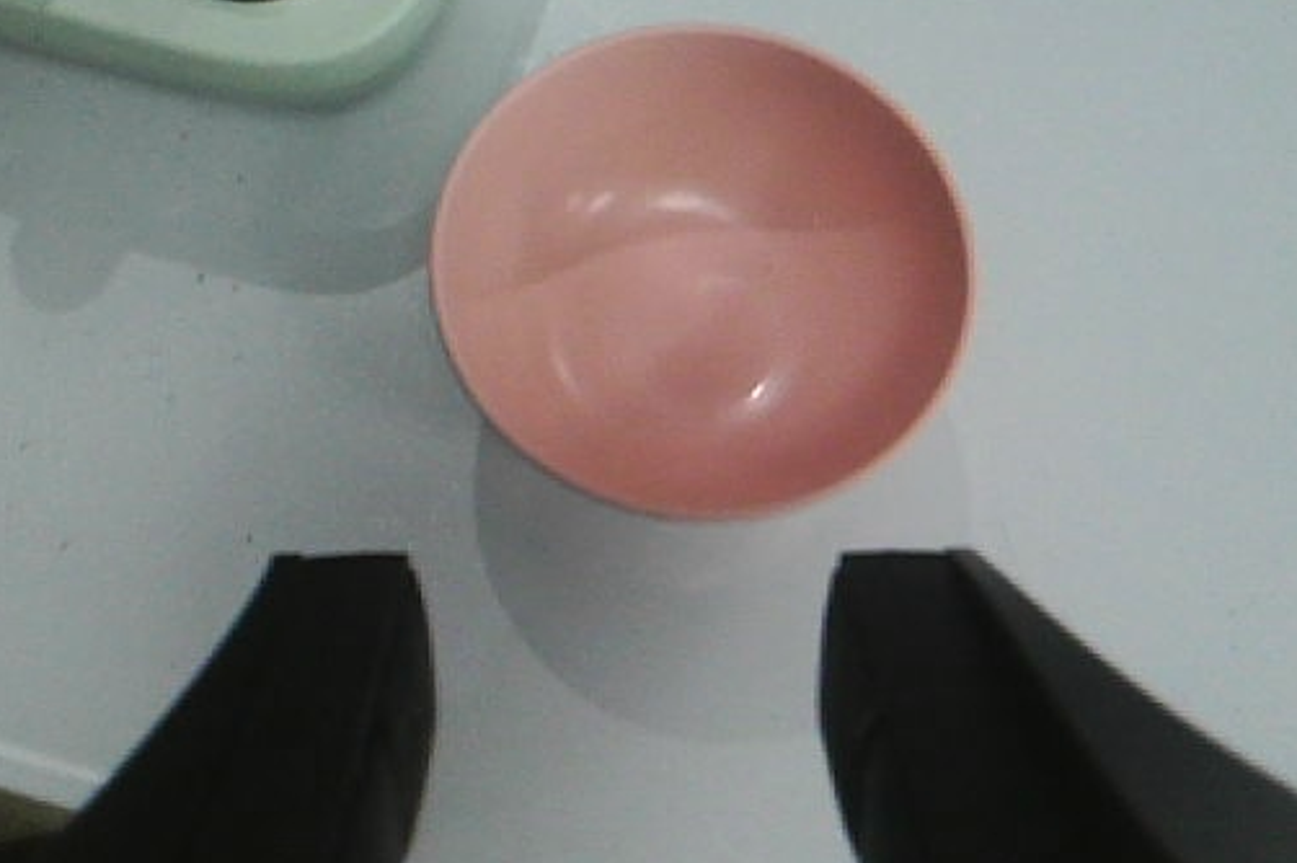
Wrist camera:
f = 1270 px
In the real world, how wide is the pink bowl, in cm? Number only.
13.0
